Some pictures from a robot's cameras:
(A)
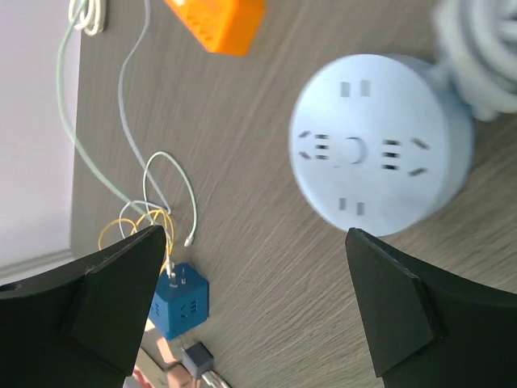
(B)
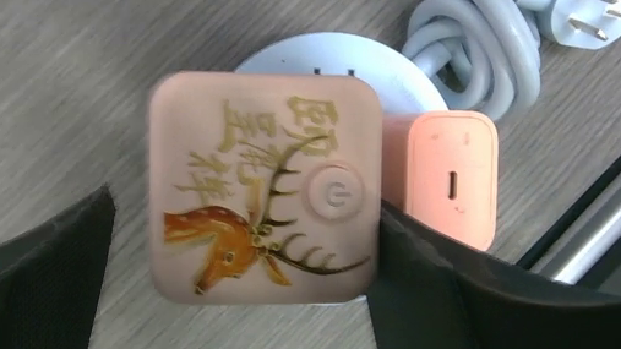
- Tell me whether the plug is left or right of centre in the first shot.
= left
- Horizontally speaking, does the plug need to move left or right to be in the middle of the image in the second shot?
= left
